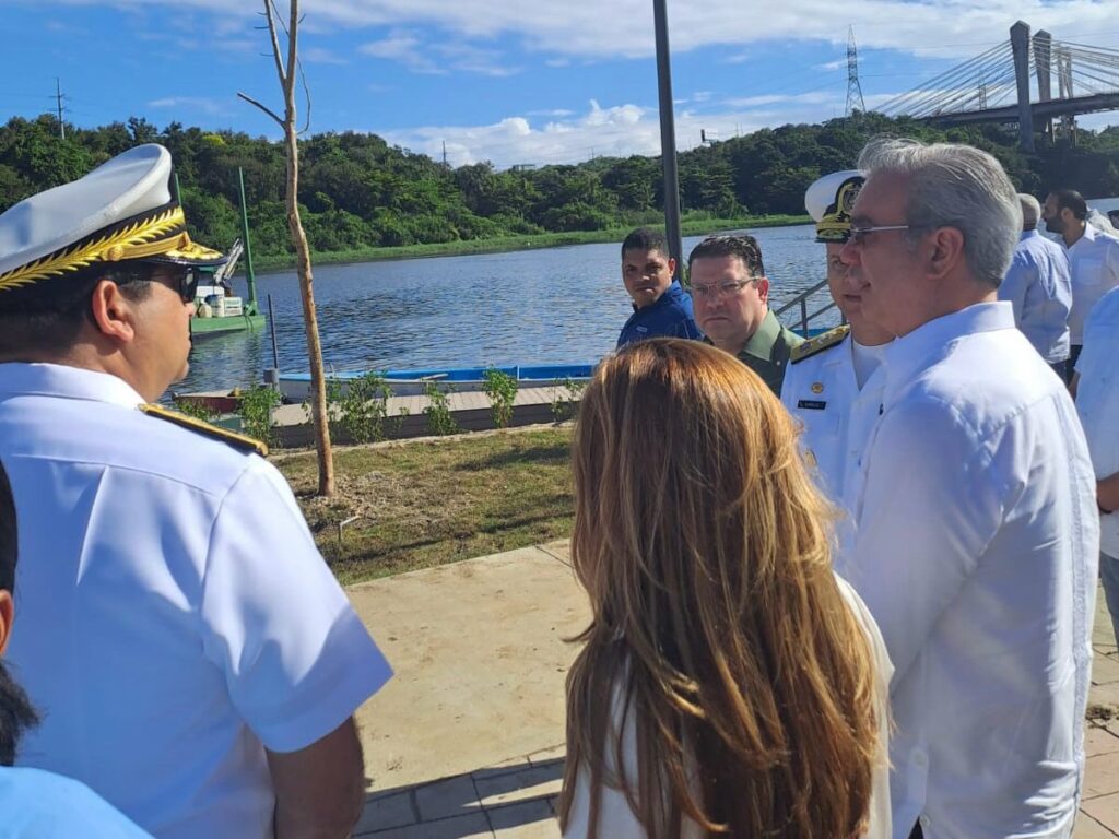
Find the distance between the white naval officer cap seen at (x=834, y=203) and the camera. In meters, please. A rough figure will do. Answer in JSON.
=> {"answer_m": 2.6}
